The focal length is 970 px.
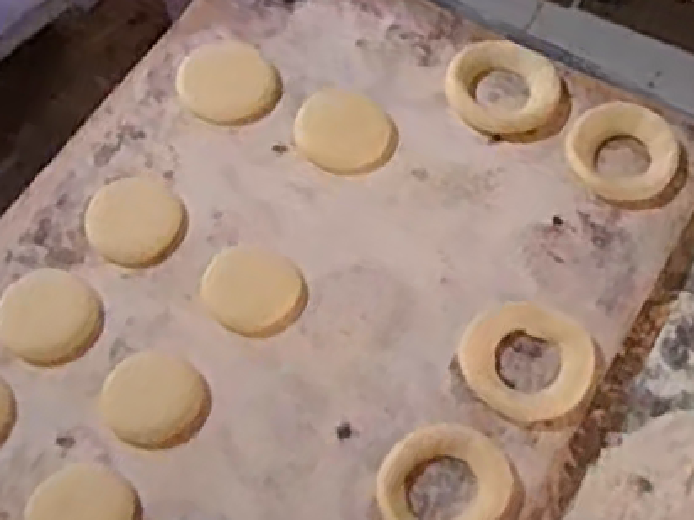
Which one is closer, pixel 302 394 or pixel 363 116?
pixel 302 394

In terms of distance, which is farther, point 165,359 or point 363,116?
point 363,116

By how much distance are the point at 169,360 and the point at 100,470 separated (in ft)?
0.271

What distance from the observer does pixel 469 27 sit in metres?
0.807

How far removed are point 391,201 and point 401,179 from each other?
0.019 metres

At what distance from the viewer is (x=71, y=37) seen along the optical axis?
6.057ft

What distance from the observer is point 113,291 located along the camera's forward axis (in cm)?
70.2

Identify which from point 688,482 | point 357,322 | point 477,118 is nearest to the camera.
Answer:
point 688,482

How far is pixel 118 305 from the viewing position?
2.279ft

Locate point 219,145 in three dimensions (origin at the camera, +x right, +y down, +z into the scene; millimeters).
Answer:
(-91, -84, 750)

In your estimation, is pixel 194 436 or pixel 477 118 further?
pixel 477 118

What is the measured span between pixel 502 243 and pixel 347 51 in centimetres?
21.1

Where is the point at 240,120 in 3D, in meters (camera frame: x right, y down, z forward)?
(-0.078, -0.104, 0.759)

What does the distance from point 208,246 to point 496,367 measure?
22.0 centimetres

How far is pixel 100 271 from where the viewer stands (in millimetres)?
712

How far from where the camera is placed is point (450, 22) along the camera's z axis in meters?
0.805

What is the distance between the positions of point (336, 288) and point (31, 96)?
1.319 meters

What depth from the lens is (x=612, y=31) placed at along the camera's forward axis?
2.027 metres

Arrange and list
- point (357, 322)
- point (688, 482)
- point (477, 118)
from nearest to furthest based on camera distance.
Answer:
1. point (688, 482)
2. point (357, 322)
3. point (477, 118)

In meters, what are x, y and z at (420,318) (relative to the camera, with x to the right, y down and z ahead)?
(0.050, 0.040, 0.666)

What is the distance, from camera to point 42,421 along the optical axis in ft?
2.160

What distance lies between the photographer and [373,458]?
621 millimetres

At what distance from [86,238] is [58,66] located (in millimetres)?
1214
